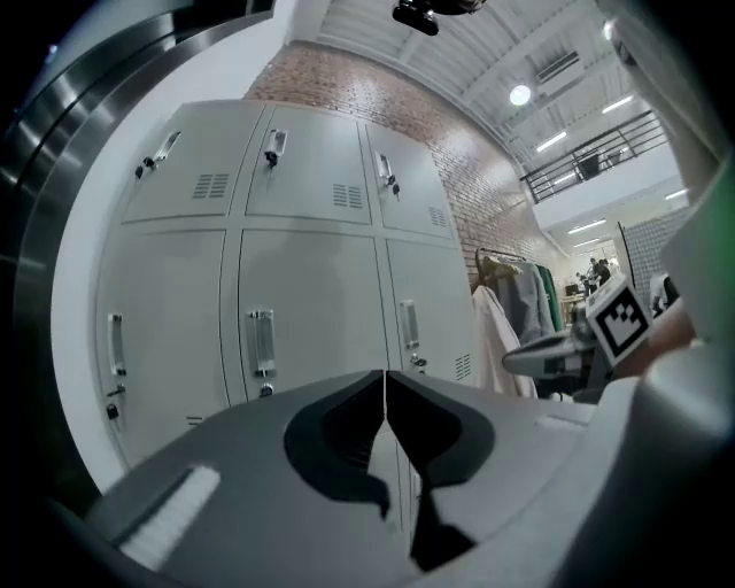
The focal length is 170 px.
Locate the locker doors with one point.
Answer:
(304, 309)

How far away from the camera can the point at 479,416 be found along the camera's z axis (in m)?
0.054

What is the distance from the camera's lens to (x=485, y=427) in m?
0.047
